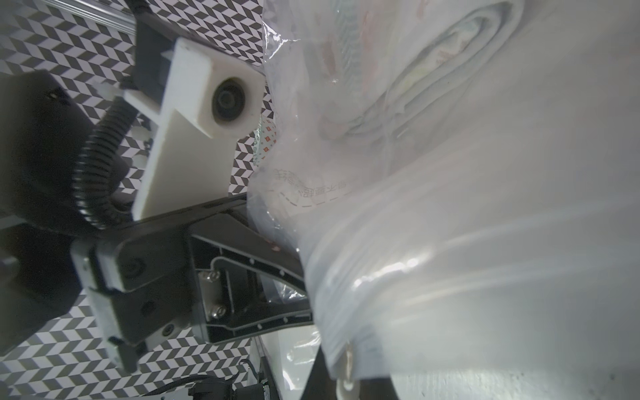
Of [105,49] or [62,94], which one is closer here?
[62,94]

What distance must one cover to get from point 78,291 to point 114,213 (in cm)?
4.5

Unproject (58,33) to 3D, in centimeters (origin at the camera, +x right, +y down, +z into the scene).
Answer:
(-58.5, -34.9, 49.8)

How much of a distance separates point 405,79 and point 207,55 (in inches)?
4.99

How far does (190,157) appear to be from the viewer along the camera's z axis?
0.109 m

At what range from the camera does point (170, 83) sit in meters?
0.090

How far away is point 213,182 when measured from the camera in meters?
0.125

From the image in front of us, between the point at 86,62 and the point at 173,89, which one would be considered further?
the point at 86,62

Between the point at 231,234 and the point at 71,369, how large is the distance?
67.1 centimetres

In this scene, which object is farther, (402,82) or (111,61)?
(111,61)

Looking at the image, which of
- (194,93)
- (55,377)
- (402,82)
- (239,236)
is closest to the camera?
(194,93)

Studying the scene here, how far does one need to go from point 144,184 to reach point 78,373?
662 mm

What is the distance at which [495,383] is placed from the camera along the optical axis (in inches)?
4.13

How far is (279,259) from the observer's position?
0.107m

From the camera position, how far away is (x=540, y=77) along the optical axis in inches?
3.92

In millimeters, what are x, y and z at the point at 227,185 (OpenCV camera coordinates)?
(-55, -9, 132)

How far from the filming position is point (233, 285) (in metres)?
0.117

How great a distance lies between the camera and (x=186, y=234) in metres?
0.107

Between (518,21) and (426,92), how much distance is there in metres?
0.049

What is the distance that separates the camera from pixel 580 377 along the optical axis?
87mm

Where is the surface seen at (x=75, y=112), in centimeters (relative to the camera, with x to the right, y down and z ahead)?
(-14.6, -5.0, 13.3)

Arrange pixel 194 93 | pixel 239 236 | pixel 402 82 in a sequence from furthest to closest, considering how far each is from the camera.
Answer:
pixel 402 82 → pixel 239 236 → pixel 194 93

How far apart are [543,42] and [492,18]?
0.095 ft
